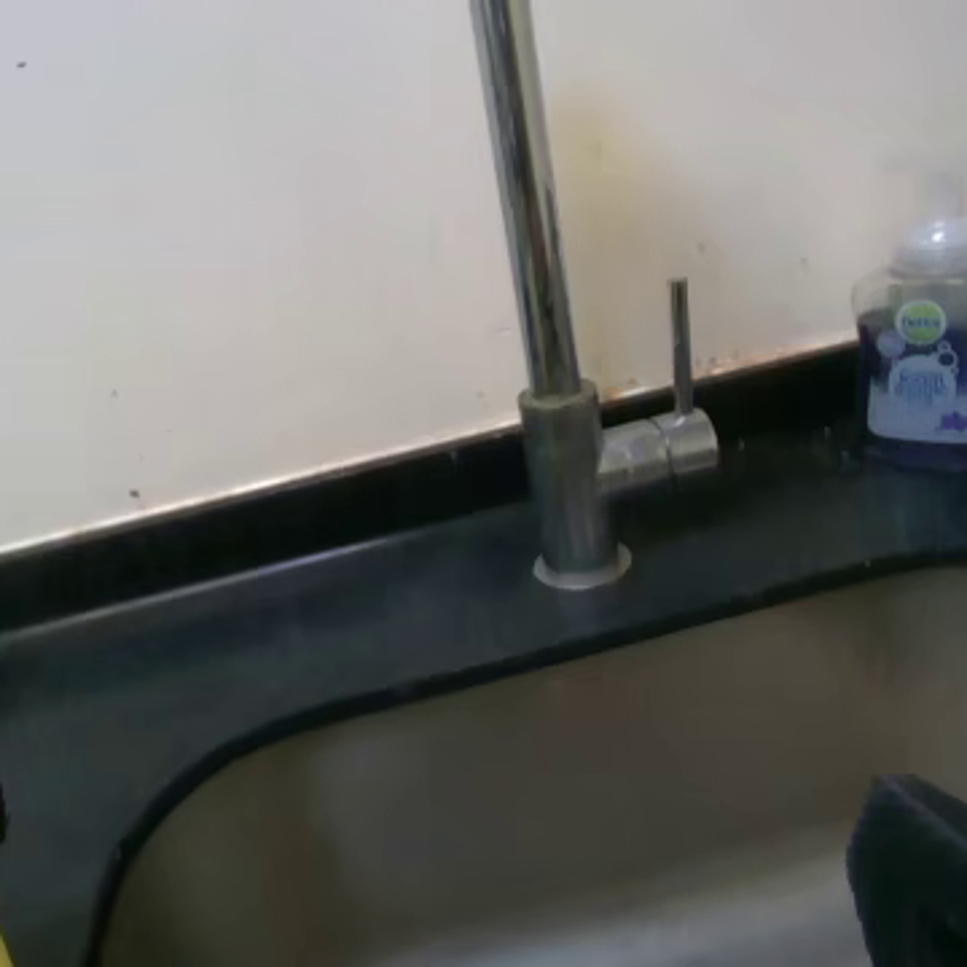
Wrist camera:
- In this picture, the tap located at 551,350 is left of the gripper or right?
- Right
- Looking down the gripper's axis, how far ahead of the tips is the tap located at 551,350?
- 0.323 meters
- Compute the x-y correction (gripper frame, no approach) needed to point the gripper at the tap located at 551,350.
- 0.052 meters to the right, 0.060 meters down
